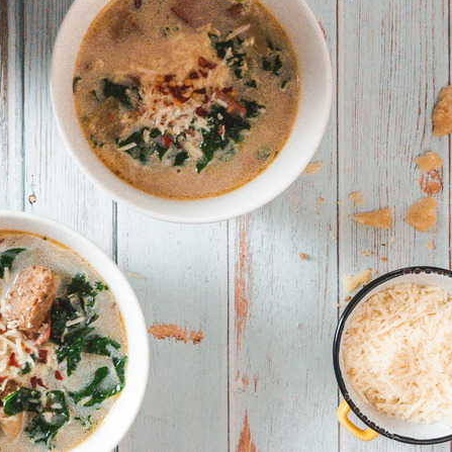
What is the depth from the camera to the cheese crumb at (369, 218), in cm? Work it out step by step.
Edge pixels: (353, 219), (391, 211)
Physical span across the line of sight ≈ 2.3 cm
Span in pixels = √((391 - 353)² + (219 - 211)²) = 39 px
Focal length ≈ 1780 px
Distance = focal length × physical span / span in pixels = 1780 × 2.3 / 39 = 105.0 cm
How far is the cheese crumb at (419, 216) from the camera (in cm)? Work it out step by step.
Edge pixels: (421, 198), (421, 232)
Physical span across the line of sight ≈ 2.0 cm
Span in pixels = 232 - 198 = 34 px
Distance = focal length × physical span / span in pixels = 1780 × 2.0 / 34 = 104.7 cm
